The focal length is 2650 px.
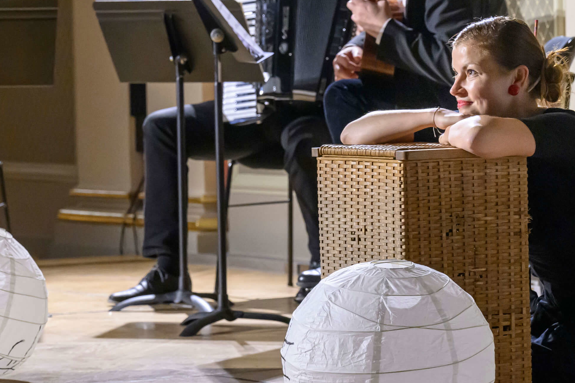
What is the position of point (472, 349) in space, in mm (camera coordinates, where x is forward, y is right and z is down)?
(4555, 319, 272)

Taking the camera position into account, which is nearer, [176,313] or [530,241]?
[530,241]

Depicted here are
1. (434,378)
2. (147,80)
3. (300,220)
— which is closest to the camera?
(434,378)

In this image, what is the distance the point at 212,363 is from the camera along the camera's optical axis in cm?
688

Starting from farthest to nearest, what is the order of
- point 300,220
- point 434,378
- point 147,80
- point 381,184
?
point 300,220 > point 147,80 > point 381,184 > point 434,378

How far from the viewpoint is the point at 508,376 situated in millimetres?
5518

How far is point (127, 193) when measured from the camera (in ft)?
40.4

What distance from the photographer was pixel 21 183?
1401 cm

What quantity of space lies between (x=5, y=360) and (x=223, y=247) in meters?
1.83

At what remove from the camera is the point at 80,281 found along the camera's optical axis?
10.3 m

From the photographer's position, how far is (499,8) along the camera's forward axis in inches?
330

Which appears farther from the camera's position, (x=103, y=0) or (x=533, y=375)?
(x=103, y=0)

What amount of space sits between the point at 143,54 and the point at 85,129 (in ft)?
15.2

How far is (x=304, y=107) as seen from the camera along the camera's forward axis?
30.5 ft

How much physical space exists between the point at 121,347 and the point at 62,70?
6.52 metres

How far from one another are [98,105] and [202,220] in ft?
3.94

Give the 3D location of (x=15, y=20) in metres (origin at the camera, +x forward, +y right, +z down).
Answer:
(8.52, -0.88, -0.55)

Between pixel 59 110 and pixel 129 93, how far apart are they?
1.53m

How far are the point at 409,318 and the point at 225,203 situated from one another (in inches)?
147

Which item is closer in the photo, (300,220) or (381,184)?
(381,184)

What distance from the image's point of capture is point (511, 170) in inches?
215

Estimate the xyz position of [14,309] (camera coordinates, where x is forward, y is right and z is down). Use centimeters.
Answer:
(605, -62, 27)

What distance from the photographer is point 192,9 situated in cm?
780
